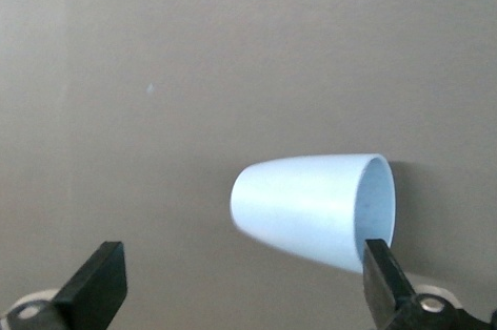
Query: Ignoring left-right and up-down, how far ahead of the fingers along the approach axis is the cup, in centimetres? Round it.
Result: The cup: 9 centimeters.
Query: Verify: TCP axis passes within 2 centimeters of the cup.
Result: No.
